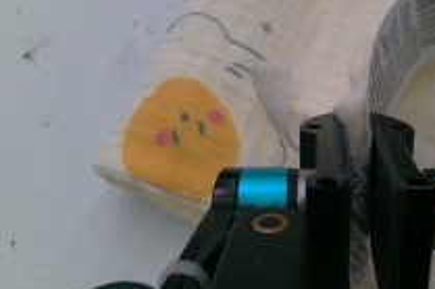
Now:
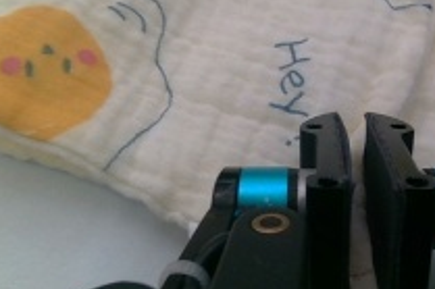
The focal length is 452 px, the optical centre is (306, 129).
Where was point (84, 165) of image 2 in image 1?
hidden
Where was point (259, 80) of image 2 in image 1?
hidden
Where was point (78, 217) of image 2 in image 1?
out of view
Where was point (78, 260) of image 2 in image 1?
out of view
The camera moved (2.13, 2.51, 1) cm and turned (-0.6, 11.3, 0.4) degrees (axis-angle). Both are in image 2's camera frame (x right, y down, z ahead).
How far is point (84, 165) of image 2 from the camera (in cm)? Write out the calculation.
Match in image 1: hidden, so can't triangulate
Depth ≈ 11.5 cm
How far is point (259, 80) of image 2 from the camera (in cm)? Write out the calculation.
Match in image 1: hidden, so can't triangulate
Depth ≈ 12.4 cm
